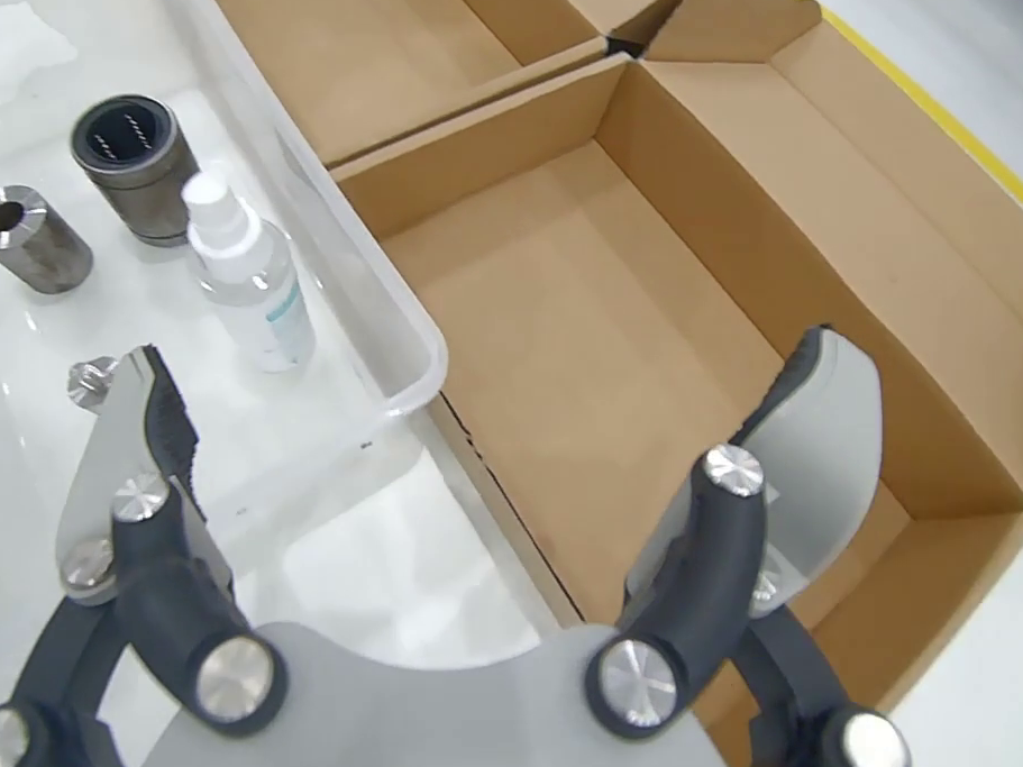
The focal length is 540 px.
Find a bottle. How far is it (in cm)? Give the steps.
Position in the image: (250, 276)
Edge pixels: (200, 286), (293, 259)
Span in the image = sqrt((293 - 200)^2 + (286 - 259)^2) = 97 px
Real span ≈ 3.6 cm
Depth = focal length * real span / span in the image = 540 * 3.6 / 97 = 20.0 cm
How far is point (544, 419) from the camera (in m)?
0.297
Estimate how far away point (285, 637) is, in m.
0.062
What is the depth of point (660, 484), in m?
0.289
